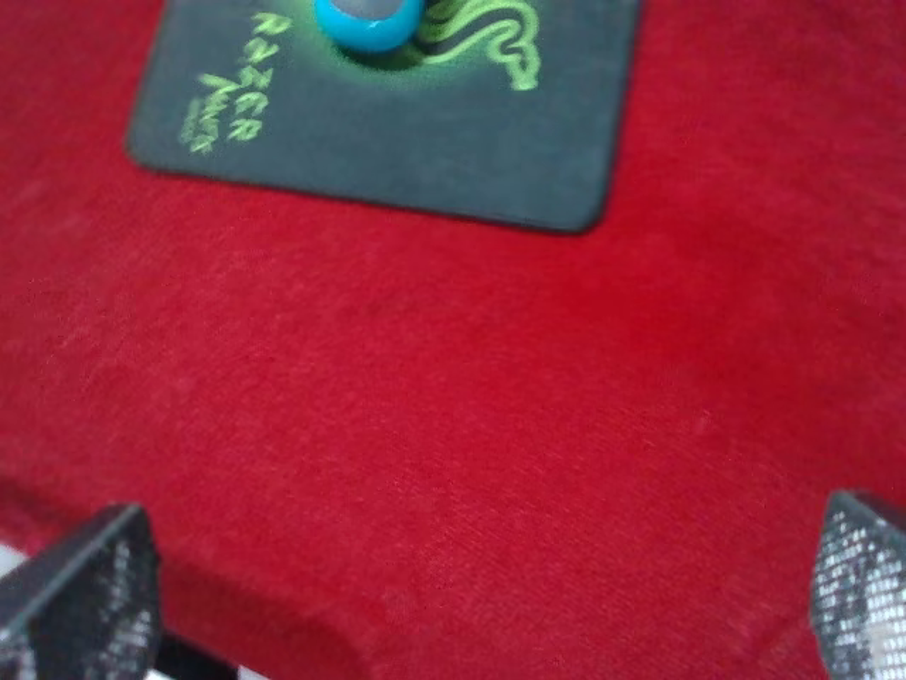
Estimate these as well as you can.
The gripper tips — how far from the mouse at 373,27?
about 14.1 in
